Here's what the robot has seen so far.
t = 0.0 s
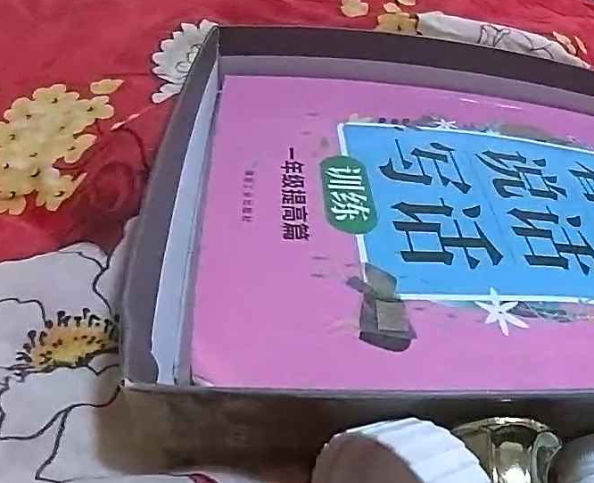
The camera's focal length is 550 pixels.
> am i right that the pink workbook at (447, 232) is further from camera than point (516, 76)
no
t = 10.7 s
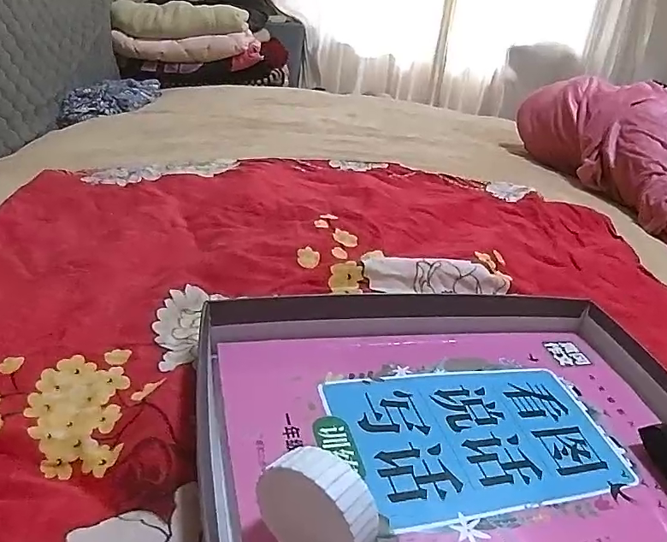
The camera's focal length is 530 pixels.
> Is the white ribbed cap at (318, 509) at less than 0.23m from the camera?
yes
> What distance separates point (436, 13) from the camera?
2.611m
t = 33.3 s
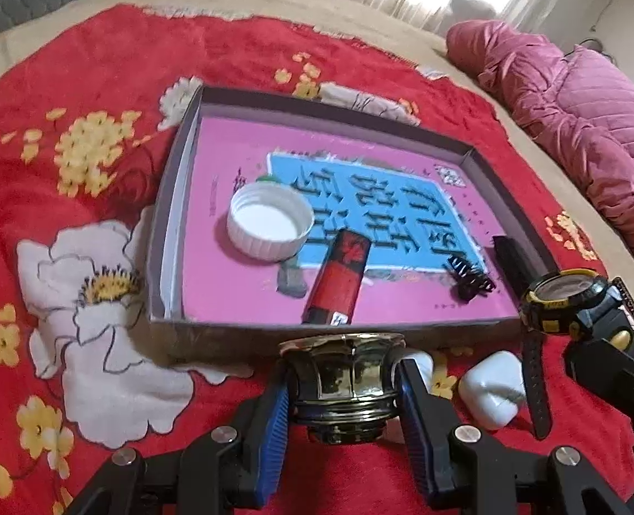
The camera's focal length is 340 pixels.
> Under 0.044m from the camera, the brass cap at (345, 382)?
no
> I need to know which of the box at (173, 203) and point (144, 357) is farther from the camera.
the box at (173, 203)
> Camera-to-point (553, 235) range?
0.363m
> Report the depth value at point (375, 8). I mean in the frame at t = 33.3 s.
2.177m
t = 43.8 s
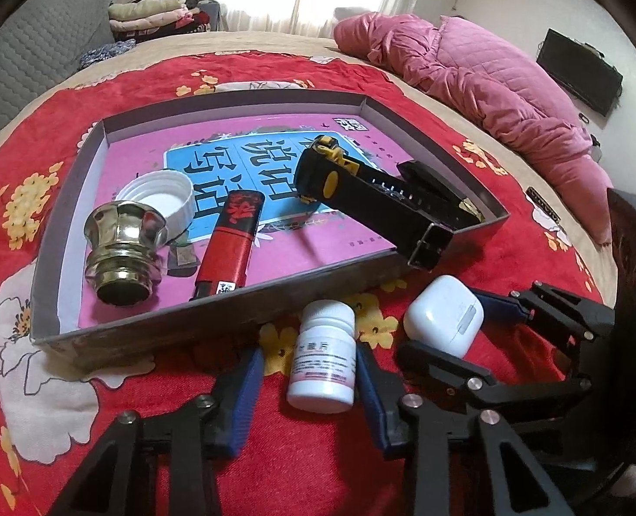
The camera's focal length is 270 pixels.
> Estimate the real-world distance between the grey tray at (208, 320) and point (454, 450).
0.099m
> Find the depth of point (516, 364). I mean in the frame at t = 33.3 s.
0.195m
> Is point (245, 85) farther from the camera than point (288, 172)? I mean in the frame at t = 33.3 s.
yes
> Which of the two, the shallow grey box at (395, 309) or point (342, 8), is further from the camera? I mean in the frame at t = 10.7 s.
point (342, 8)
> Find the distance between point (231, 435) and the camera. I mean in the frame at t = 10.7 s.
0.259m
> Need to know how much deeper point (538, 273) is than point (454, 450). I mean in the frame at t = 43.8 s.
0.131m
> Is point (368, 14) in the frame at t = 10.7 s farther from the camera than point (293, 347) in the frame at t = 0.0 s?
yes
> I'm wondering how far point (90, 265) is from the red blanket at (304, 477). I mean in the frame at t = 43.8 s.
0.122m
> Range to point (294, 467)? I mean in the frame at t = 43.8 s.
0.080m
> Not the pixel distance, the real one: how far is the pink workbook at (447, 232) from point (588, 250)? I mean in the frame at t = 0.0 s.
0.064m
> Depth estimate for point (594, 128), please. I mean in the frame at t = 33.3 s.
0.603m
